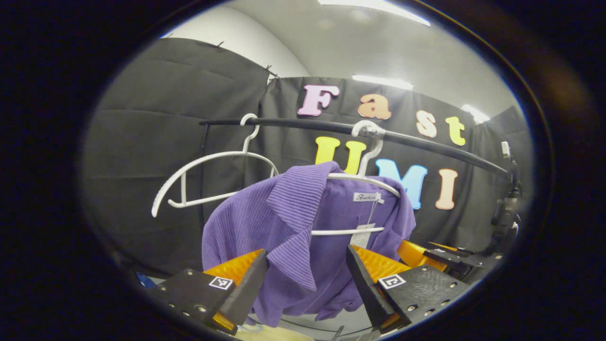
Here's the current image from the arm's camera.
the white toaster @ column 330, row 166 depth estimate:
no white toaster in view
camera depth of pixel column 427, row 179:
29.2 inches
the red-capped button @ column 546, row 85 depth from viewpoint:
red-capped button not visible
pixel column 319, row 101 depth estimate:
41.2 inches
